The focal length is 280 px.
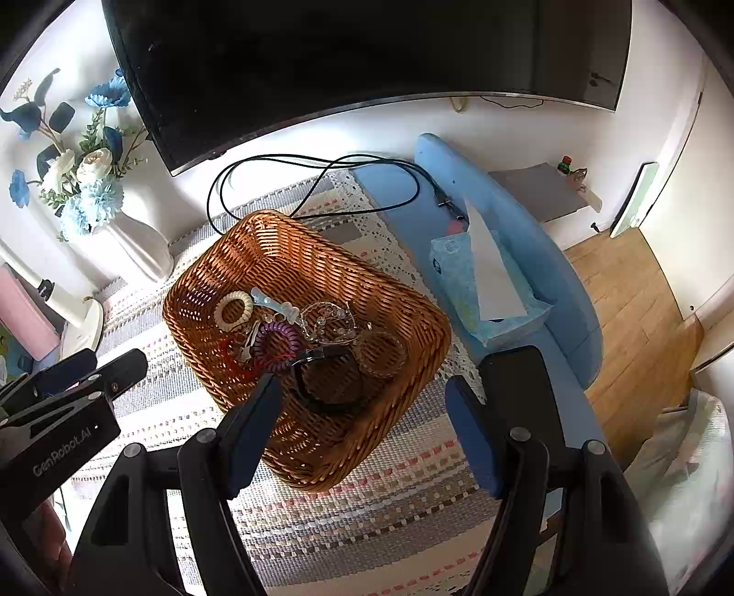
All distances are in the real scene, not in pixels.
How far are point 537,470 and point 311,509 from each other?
24.6cm

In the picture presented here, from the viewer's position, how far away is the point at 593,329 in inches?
8.81

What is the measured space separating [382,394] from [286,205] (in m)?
0.337

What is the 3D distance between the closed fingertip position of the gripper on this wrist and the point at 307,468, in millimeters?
125

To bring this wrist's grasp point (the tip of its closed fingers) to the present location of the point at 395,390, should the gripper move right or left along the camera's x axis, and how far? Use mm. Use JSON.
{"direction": "right", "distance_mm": 22}

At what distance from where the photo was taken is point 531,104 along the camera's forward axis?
44.0 centimetres

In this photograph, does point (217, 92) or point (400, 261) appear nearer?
point (217, 92)

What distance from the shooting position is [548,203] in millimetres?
558

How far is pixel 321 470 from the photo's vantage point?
0.615 ft

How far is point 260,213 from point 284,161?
140 mm

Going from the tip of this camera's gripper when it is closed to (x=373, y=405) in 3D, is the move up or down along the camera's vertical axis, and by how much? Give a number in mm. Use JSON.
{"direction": "down", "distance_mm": 52}

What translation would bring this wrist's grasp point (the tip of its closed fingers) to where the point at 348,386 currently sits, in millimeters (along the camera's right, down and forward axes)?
(-18, 41, 133)

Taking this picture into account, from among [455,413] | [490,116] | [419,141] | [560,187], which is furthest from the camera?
[560,187]

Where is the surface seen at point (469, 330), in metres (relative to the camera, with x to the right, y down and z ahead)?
(0.104, 0.026, 0.270)

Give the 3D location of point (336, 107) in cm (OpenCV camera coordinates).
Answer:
(-3.6, -23.6, 27.7)

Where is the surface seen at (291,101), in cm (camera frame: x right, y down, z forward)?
(-8.4, -23.1, 25.0)

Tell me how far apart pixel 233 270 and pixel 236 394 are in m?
0.171

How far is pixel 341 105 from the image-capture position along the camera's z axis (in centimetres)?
27.7

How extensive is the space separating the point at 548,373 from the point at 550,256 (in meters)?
0.131

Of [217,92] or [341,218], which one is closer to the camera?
[217,92]

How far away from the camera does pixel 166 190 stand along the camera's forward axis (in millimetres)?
349

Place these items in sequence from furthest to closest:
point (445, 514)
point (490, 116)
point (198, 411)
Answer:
point (490, 116) → point (198, 411) → point (445, 514)

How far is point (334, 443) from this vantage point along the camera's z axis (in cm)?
23.7

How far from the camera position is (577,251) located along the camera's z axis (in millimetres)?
1235

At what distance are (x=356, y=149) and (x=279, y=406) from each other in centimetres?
46.4

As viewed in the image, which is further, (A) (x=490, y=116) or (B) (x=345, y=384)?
(A) (x=490, y=116)

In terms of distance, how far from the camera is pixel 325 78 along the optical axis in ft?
0.792
